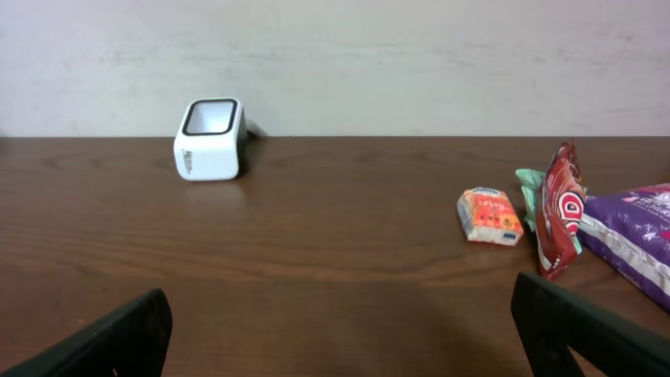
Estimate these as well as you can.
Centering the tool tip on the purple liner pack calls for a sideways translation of 26.4 cm to the right.
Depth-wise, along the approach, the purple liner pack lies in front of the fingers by 19.3 cm.
